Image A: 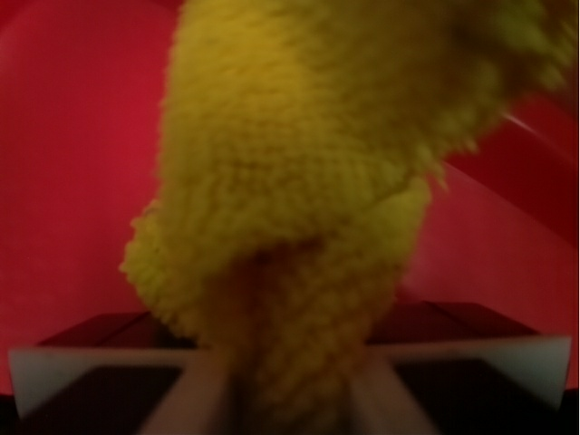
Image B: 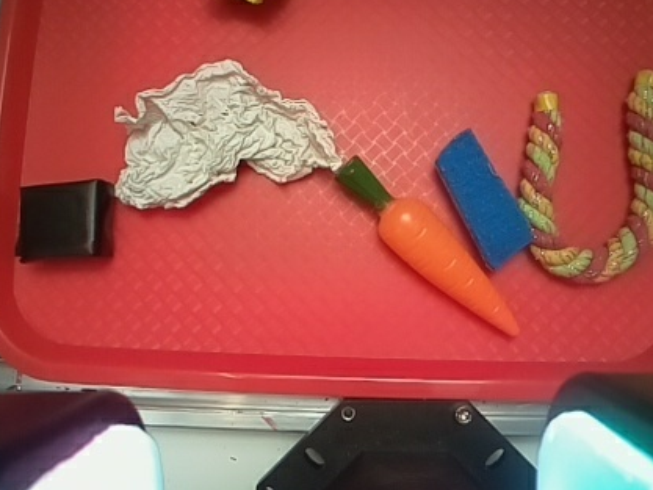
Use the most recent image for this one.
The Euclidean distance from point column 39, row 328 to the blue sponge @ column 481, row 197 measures 263mm.
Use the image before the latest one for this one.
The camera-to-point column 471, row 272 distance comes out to 91mm.
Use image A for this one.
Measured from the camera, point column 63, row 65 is 96mm away.
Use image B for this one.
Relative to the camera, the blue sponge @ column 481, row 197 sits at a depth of 284mm.
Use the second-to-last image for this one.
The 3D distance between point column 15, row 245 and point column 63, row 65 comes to 63mm.
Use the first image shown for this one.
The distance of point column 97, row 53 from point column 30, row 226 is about 63mm.
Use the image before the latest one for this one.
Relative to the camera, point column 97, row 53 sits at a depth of 97mm.
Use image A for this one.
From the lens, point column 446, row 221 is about 92mm away.
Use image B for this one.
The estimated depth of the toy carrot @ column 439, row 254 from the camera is 277mm.
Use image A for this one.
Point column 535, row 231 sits 91mm from the camera.
